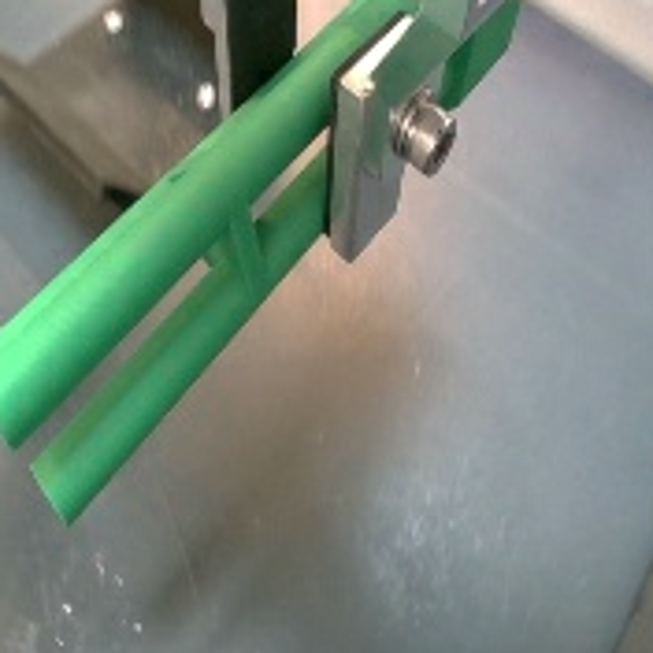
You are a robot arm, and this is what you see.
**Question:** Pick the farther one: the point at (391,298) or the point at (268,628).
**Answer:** the point at (391,298)

